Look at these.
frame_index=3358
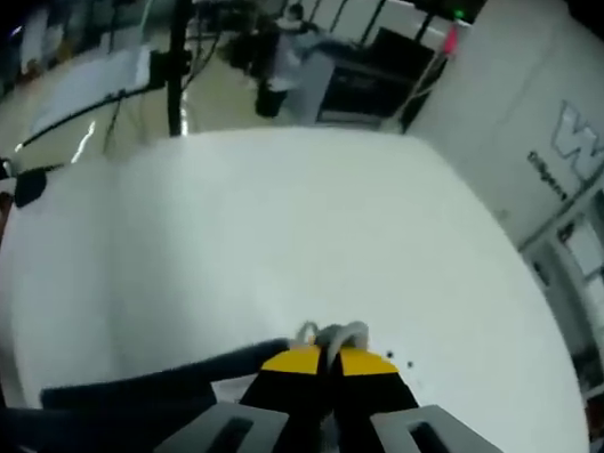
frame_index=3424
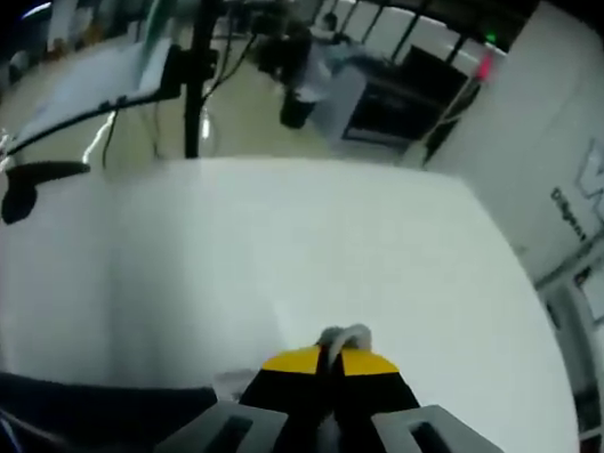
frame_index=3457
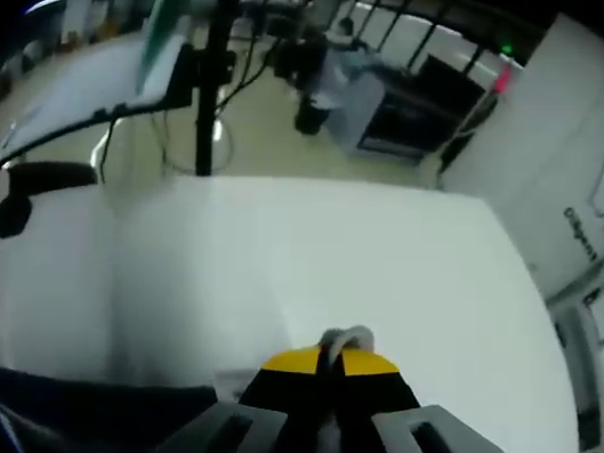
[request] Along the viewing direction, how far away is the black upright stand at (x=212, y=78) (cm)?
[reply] 31.6 centimetres.
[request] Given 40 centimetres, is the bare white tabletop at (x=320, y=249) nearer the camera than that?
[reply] Yes.
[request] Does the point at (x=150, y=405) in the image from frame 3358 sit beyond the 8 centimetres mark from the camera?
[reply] Yes.
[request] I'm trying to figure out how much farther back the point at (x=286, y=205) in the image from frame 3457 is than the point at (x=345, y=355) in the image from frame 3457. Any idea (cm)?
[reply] 22.6 centimetres.
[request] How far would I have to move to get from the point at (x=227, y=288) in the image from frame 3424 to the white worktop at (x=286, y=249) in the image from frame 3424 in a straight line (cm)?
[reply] 8.7 centimetres.
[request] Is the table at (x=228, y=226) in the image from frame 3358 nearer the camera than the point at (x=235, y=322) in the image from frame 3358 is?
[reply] No.
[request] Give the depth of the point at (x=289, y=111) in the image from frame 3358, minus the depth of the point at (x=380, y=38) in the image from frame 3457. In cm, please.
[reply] -126.6 centimetres.
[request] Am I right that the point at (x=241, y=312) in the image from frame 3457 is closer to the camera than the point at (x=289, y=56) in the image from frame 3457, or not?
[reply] Yes.
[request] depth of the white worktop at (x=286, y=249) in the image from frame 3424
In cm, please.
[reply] 29.4 centimetres.
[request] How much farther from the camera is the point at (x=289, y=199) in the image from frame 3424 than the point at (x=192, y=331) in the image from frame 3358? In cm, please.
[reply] 13.1 centimetres.
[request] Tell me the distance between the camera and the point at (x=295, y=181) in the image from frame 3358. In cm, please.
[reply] 40.2 centimetres.
